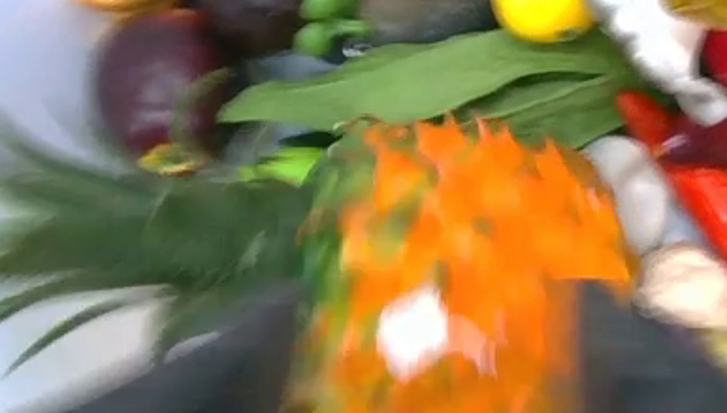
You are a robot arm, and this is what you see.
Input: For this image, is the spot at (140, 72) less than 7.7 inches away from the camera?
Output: No
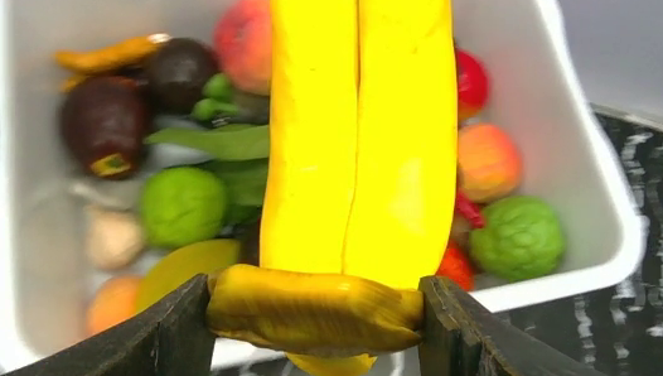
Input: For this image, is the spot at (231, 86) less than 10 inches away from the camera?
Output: No
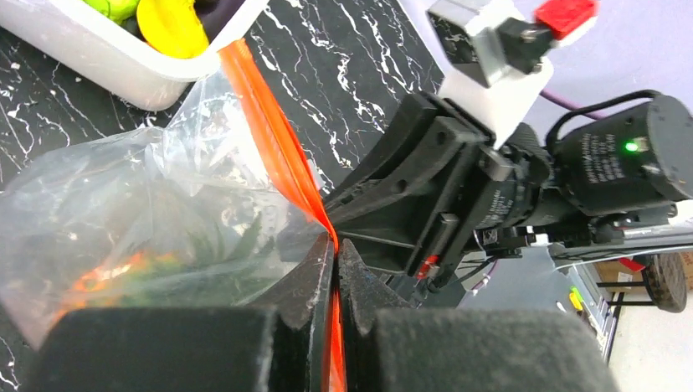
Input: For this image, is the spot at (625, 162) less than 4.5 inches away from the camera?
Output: No
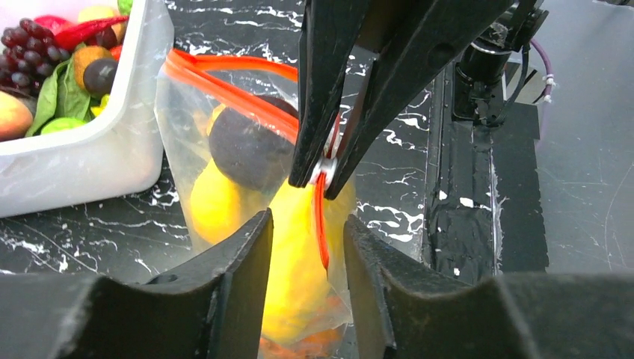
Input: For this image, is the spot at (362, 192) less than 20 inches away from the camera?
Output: Yes
